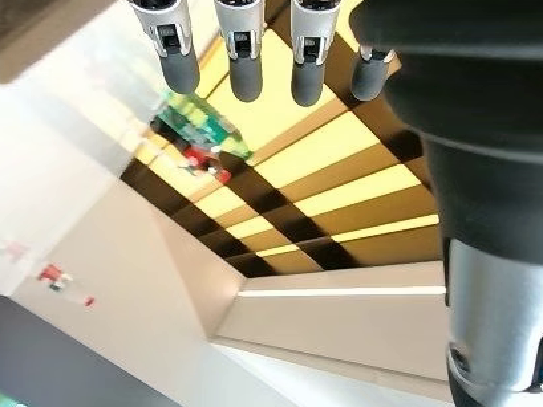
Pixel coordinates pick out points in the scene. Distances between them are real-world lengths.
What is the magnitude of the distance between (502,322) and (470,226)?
0.070 feet

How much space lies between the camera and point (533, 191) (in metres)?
0.06

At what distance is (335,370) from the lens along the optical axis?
90.9cm

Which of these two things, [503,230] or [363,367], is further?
[363,367]

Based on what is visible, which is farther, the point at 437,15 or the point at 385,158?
the point at 385,158

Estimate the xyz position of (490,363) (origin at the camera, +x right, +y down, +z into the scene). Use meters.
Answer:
(0.044, 0.032, 0.086)

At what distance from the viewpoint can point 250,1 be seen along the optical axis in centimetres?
13.7

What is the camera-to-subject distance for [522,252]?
67 millimetres

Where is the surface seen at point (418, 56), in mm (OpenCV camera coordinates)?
(22, -22, 63)

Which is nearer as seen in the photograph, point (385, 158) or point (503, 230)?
point (503, 230)

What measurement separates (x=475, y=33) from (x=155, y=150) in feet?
3.04

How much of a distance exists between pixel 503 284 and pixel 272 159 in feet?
3.03

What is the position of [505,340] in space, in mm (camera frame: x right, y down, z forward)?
(44, 26, 80)

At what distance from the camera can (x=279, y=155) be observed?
964 mm

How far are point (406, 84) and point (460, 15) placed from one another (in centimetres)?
1.5

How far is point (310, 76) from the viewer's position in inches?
7.08

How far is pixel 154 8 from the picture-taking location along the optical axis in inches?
4.63

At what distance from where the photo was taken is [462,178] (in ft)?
0.22

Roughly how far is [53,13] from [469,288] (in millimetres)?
192

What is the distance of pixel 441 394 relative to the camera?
698 millimetres

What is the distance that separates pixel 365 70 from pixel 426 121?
0.11 m
